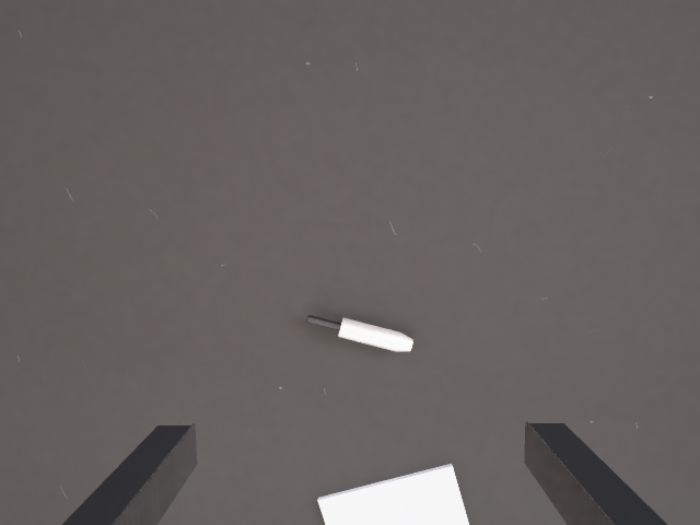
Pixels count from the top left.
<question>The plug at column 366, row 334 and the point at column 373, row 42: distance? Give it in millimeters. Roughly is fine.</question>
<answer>145 mm</answer>
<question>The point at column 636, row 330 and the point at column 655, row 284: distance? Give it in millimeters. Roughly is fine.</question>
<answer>26 mm</answer>
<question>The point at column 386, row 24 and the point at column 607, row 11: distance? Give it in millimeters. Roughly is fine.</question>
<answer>106 mm</answer>
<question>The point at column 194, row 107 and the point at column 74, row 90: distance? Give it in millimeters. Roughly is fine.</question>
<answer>61 mm</answer>
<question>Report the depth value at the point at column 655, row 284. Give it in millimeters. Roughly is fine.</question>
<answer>210 mm</answer>
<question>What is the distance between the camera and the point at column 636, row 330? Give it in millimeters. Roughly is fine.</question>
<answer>213 mm</answer>
